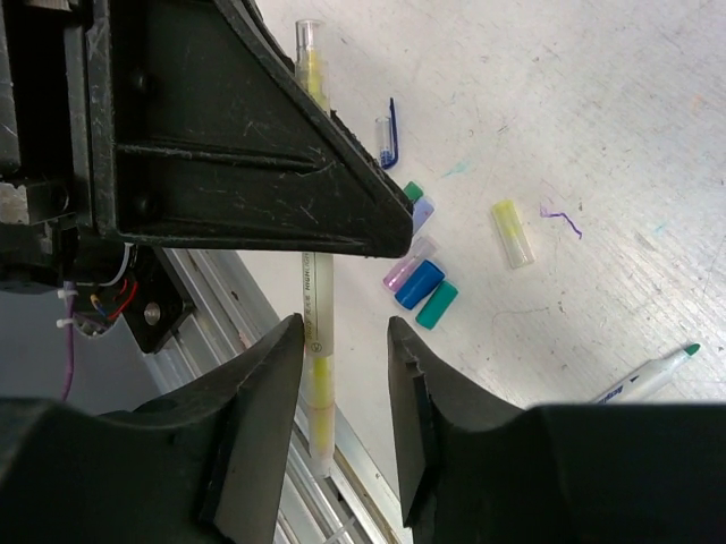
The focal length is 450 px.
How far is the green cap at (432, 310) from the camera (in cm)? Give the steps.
True span ≈ 3.1 cm
Edge pixels: (421, 326), (452, 284)
Apparent span = √((452 - 421)² + (326 - 284)²) = 52 px
Depth = focal length · true span / apparent span = 450 · 3.1 / 52 = 26.8 cm
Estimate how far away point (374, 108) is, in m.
0.31
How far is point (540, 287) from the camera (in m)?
0.26
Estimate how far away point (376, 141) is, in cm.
31.1
